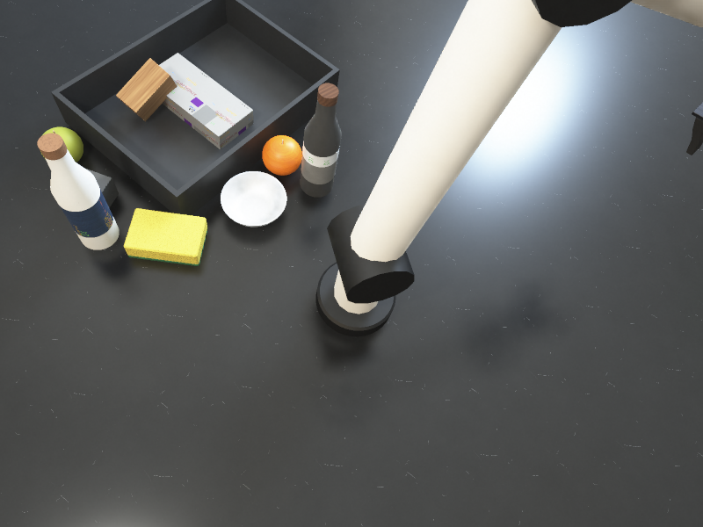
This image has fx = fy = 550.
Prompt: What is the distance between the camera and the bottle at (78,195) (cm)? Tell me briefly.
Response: Maybe 76.3cm.

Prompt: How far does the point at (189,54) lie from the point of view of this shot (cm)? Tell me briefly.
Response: 109.9cm.

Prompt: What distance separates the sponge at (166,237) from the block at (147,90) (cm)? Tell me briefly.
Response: Straight line: 27.0cm.

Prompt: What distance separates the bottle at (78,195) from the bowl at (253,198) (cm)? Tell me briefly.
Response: approx 28.9cm

